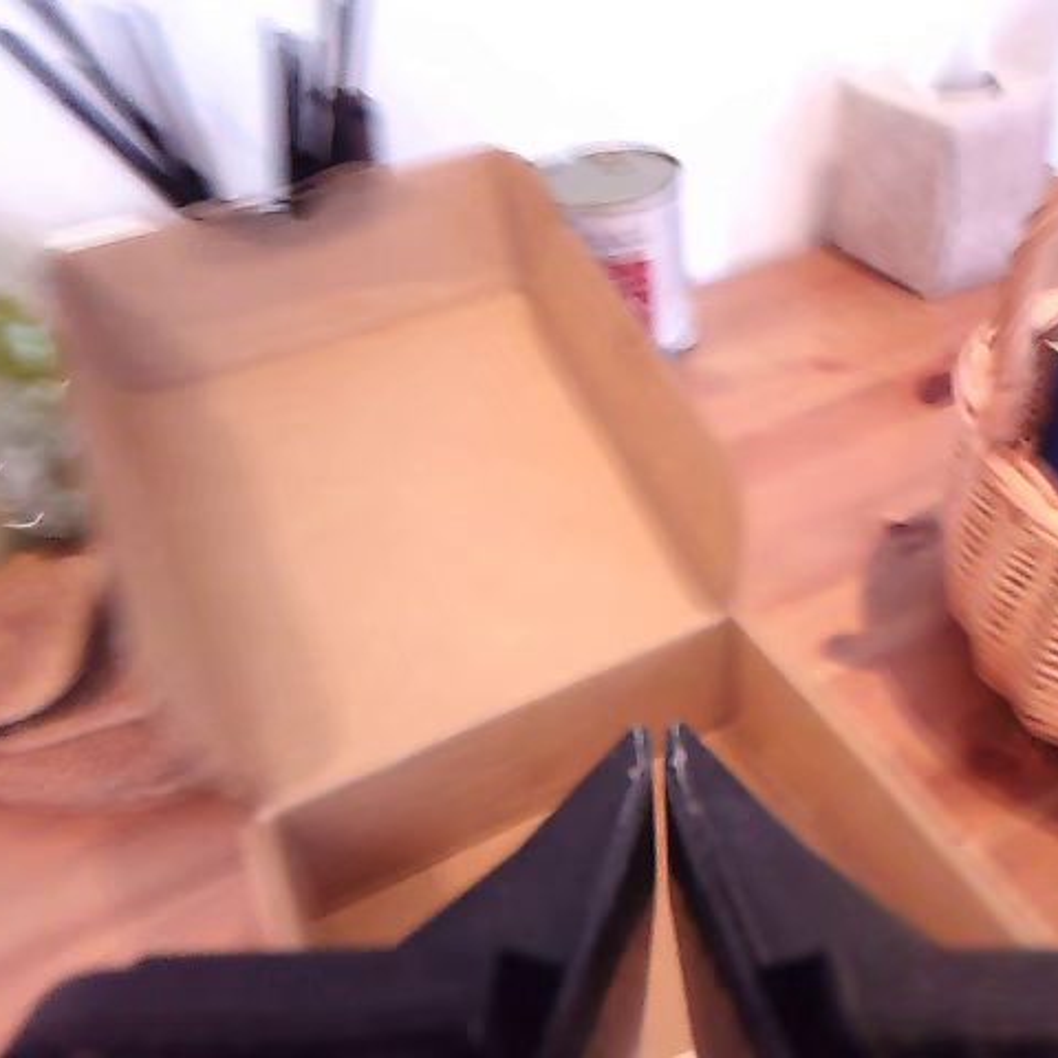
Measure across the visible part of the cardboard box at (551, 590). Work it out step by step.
Physical size ~ 20.1 cm
Edge pixels: (240, 790), (728, 477)
Size in pixels = sqrt((728 - 240)**2 + (790 - 477)**2) = 580 px
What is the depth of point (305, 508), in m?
0.397
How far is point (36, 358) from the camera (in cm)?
49.2
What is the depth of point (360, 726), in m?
0.355
